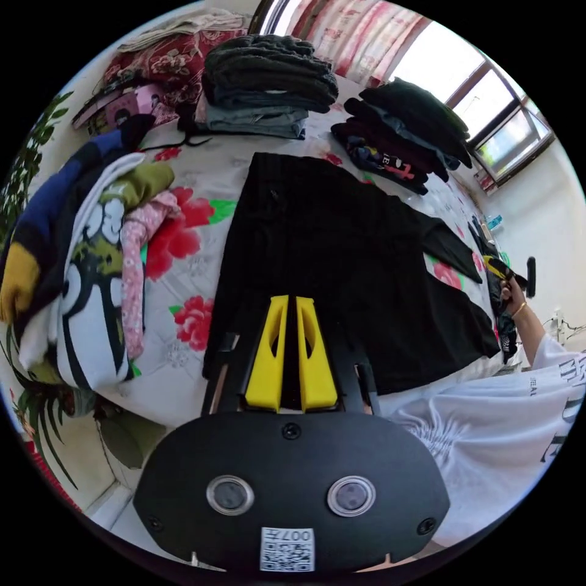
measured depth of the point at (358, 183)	0.40 m
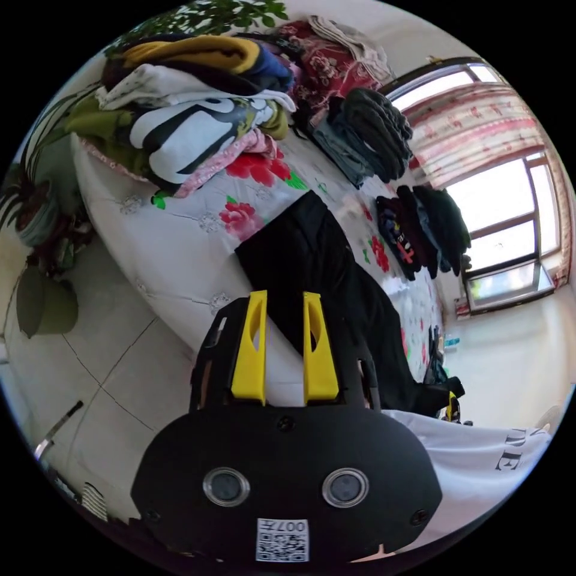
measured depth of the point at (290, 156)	0.45 m
